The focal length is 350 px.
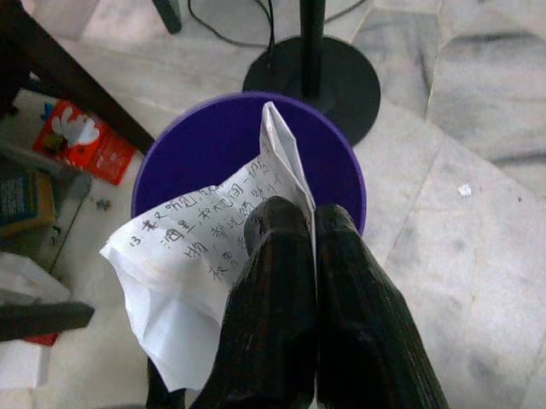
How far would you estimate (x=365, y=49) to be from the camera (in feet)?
2.54

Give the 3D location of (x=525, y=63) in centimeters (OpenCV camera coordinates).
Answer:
(53.6, -29.3, 73.3)

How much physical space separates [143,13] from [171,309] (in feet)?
3.05

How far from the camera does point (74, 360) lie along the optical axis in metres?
0.67

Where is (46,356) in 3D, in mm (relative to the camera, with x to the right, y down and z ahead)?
(-435, 299, 669)

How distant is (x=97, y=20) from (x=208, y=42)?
29.0 centimetres

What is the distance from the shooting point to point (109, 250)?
0.10 m

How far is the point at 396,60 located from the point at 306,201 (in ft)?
2.54

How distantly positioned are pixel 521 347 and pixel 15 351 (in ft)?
3.06

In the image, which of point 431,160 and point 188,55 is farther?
point 188,55

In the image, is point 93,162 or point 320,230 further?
point 93,162

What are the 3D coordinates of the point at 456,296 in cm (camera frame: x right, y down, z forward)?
(34.6, 17.8, 64.8)

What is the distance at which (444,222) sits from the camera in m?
0.68

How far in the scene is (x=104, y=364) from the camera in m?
0.67

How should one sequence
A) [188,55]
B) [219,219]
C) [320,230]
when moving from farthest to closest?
[188,55]
[219,219]
[320,230]

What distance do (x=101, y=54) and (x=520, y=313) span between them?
1.05 metres

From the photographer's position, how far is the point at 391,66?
2.488ft

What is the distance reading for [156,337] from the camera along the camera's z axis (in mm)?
105

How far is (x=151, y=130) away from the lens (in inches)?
30.71

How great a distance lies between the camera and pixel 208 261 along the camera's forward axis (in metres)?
0.11

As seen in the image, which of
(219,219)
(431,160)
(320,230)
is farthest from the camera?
(431,160)

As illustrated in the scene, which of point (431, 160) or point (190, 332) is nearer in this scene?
point (190, 332)

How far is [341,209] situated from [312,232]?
0.038 ft
